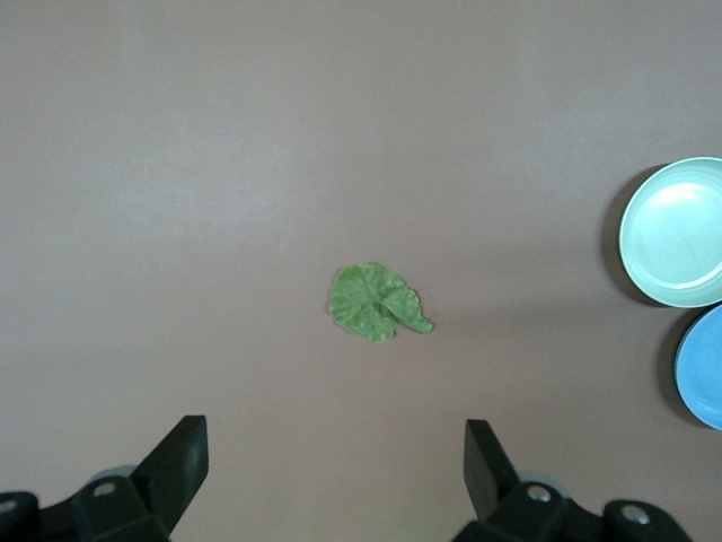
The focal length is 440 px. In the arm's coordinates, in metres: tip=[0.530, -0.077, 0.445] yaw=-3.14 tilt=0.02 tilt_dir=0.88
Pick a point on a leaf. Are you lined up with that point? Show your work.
Leaf: pixel (372, 299)
Spot straight below the gripper: (362, 287)
Error right in the image ≈ 0.014 m
Error up in the image ≈ -0.018 m
Image right, in the arm's axes = (cos(yaw), sin(yaw)) = (cos(-3.14), sin(-3.14)) = (-1.000, -0.002)
Image up, in the arm's axes = (-sin(yaw), cos(yaw)) = (0.002, -1.000)
Move = error right * image right + error up * image up = 0.014 * (-1.000, -0.002) + (-0.018) * (0.002, -1.000) = (-0.014, 0.018) m
Goal = tip + move = (0.530, -0.077) + (-0.014, 0.018) = (0.516, -0.059) m
Distance to move = sqrt((-0.014)^2 + 0.018^2) = 0.023 m
Lined up (within 0.02 m)? 0.023 >= 0.02, so no
